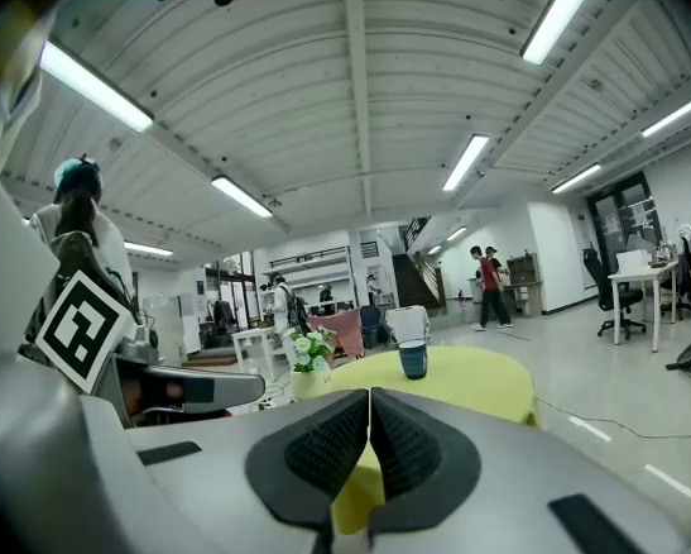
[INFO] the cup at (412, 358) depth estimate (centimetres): 47
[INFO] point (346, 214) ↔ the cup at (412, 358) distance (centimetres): 449
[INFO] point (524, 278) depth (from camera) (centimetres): 341
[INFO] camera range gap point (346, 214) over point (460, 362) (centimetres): 409
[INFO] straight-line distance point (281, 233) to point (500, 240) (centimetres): 583
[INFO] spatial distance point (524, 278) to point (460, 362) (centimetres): 482
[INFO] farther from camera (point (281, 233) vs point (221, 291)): point (221, 291)
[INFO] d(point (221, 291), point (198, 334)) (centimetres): 181
